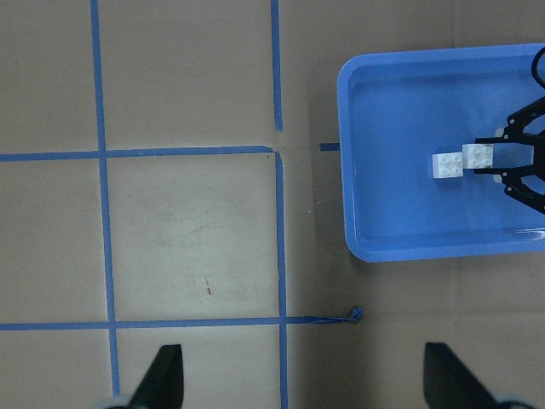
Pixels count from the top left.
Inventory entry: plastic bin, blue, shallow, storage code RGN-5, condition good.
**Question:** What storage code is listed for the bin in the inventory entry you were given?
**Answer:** RGN-5

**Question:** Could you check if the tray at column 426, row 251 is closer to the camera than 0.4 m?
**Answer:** No

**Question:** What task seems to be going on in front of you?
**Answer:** picking or placing small white cubes

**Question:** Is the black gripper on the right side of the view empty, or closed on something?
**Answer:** It is closed on a small white block.

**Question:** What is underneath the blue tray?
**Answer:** a tan surface with tape lines

